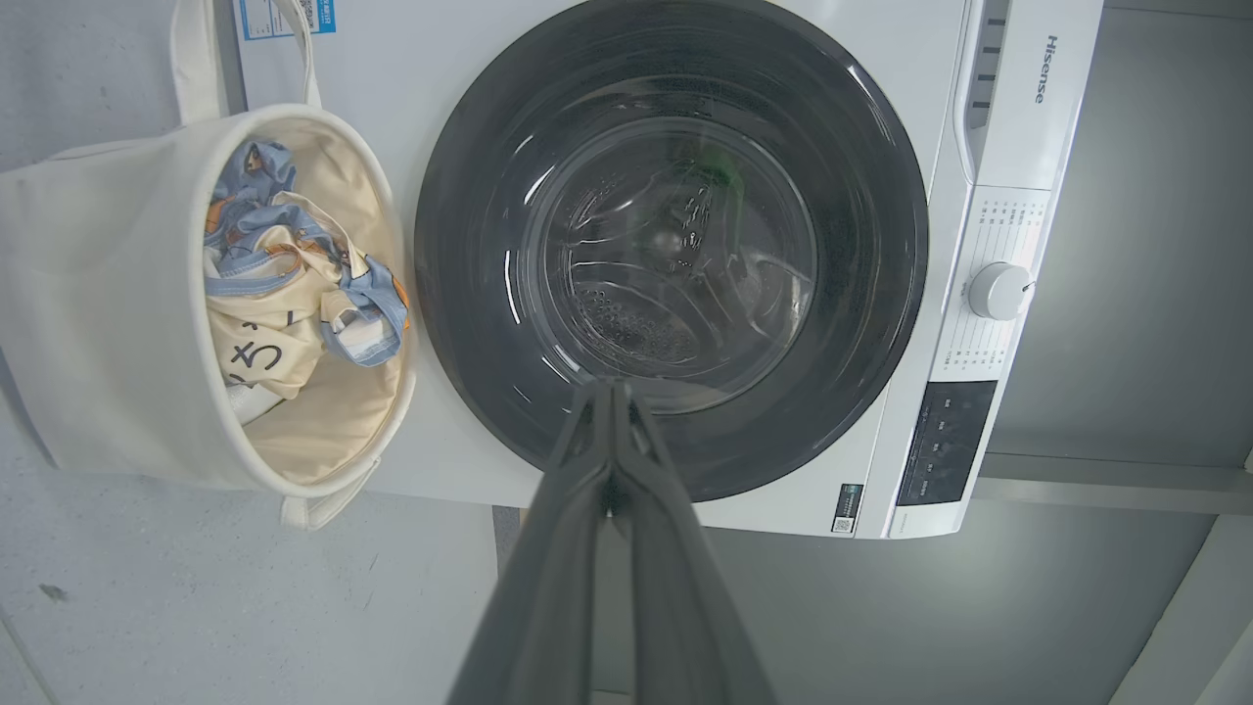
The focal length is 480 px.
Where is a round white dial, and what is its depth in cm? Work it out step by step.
Location: (997, 290)
Edge pixels: (984, 317), (1008, 263)
Size in pixels = √((1008 - 984)² + (317 - 263)²) = 59 px
Actual size ≈ 5.3 cm
Distance from the camera = focal length × actual size / size in pixels = 480 × 5.3 / 59 = 43.1 cm
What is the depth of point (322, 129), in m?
0.39
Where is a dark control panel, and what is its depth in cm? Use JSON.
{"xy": [946, 440], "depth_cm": 50.0}
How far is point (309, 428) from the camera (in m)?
0.46
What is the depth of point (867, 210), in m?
0.42
